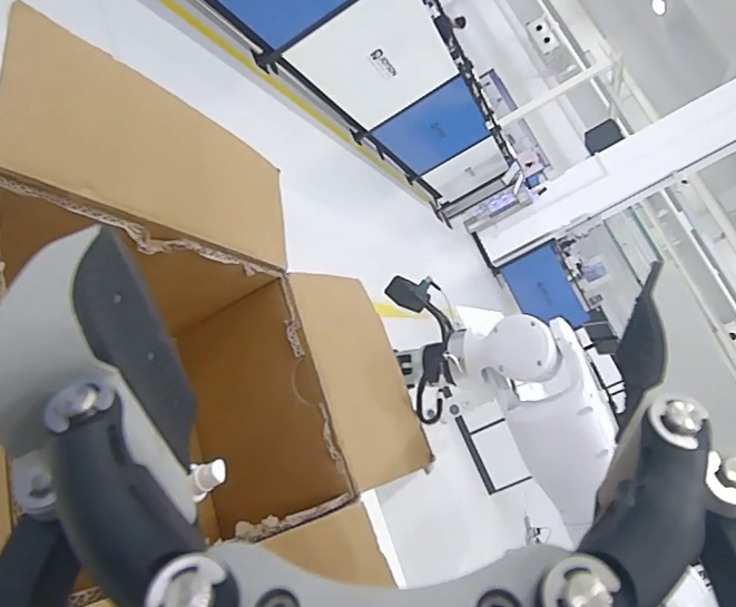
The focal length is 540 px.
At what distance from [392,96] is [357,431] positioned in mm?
3735

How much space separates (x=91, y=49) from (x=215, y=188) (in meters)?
0.149

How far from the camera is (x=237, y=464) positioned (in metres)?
0.542

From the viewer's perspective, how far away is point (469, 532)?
105.84 inches

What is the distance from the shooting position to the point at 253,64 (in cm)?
298.0

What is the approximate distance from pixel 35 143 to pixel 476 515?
9.586ft

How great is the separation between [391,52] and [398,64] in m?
0.144

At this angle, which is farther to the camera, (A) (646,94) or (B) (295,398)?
(A) (646,94)

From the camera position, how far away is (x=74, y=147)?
0.351 metres

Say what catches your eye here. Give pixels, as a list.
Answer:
- white cap (209,476)

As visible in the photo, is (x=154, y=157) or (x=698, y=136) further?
(x=698, y=136)

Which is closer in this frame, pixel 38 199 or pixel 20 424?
pixel 20 424

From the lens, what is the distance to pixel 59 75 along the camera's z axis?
34.7cm

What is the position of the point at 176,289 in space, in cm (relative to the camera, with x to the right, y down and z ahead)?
(-17.9, -1.4, 50.4)

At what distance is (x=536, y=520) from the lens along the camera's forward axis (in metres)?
3.707

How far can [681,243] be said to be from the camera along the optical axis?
6.706m

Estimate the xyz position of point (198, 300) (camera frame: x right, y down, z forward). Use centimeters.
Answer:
(-16.9, -0.4, 54.1)

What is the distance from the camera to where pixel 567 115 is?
6.276m
